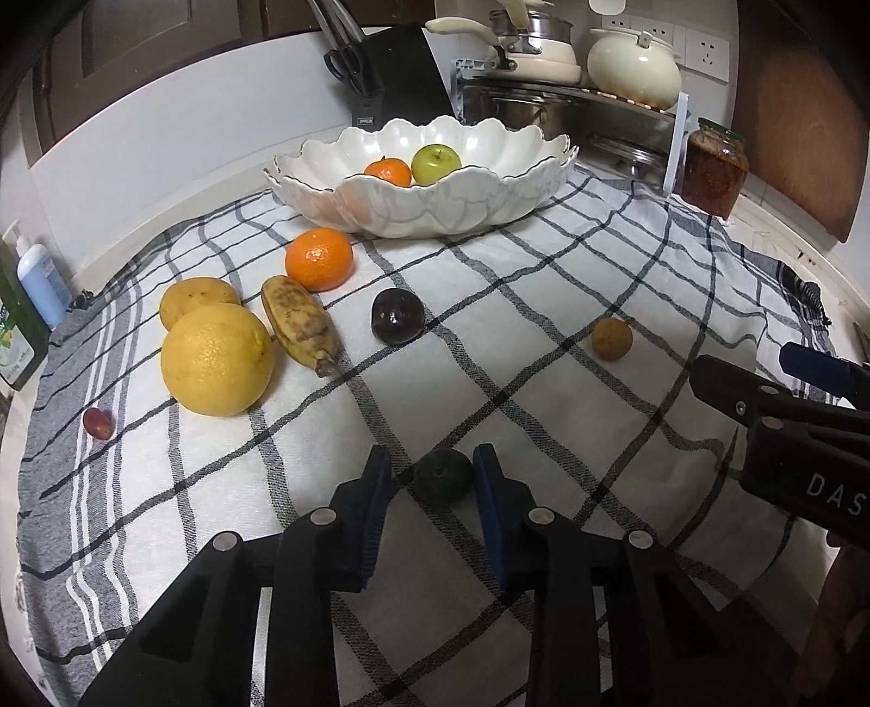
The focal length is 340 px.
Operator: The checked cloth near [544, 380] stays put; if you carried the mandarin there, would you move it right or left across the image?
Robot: right
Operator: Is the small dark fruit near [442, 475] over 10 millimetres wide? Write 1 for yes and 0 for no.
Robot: 1
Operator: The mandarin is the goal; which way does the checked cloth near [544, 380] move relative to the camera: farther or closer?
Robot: farther
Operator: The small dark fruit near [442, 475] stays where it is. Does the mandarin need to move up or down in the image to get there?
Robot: down
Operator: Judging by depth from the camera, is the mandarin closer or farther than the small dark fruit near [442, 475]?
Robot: farther
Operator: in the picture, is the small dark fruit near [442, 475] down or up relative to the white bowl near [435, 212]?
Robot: down
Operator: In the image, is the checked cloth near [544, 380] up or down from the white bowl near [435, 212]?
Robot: down
